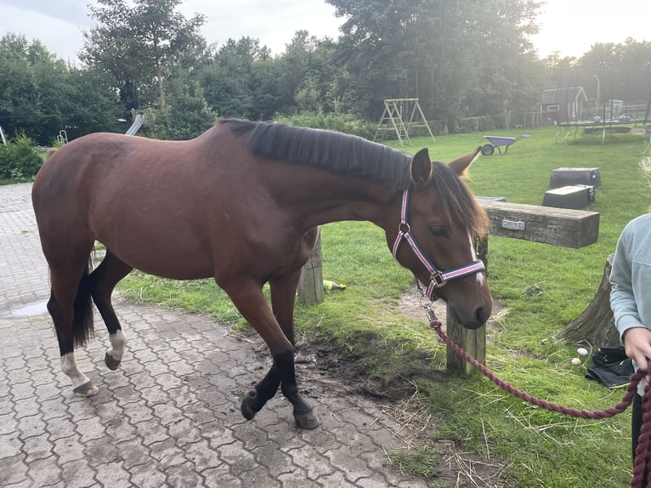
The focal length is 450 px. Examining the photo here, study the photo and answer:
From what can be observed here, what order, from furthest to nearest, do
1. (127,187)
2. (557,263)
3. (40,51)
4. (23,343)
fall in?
(40,51) > (557,263) > (23,343) > (127,187)

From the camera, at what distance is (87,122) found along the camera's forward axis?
100 feet

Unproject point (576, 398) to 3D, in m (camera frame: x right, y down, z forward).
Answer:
(1.42, 0.87, 2.55)

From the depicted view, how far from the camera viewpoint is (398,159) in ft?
7.46

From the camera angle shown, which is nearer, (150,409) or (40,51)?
(150,409)

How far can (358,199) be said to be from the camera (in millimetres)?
2393

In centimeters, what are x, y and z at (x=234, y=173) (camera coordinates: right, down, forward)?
(-50, -39, 250)

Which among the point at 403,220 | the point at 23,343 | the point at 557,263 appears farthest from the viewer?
the point at 557,263

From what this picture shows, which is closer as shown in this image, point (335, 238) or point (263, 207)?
point (263, 207)

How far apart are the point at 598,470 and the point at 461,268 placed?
1.09m

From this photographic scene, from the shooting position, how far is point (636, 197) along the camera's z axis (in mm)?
7234

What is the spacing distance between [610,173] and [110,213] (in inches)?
375

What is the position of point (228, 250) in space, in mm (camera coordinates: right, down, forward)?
(-537, 35, 2494)

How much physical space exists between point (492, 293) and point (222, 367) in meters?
2.60

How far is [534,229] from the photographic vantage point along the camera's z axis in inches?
107

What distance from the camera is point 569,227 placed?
2518 millimetres

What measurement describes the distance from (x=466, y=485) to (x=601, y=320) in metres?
1.81

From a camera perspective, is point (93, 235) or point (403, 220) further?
point (93, 235)

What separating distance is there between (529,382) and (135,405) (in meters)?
2.53

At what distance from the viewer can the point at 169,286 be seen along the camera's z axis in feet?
17.9

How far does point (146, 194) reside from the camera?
2738 millimetres

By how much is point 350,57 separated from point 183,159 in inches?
1103

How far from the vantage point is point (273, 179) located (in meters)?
2.45
